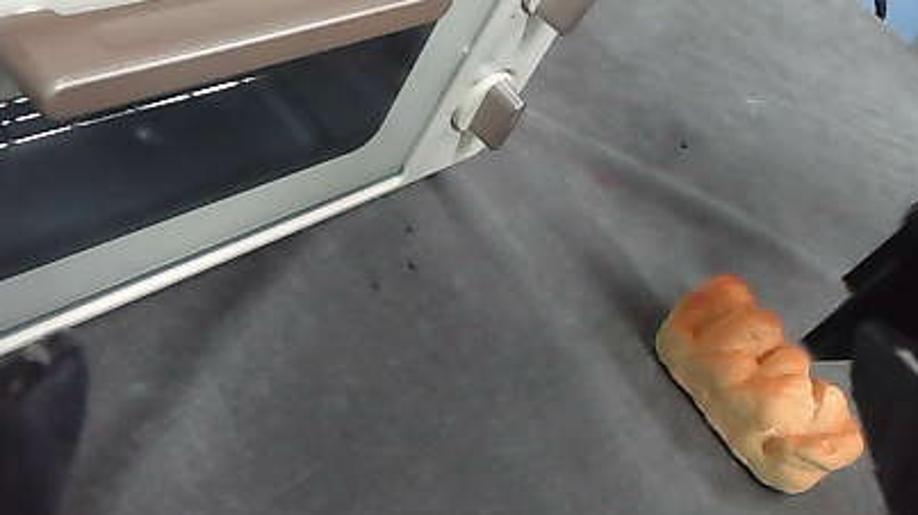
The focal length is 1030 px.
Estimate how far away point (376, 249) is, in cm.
49.5
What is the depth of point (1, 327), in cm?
34.9
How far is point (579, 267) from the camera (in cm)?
54.7
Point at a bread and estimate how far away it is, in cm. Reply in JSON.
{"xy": [759, 383], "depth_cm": 47.8}
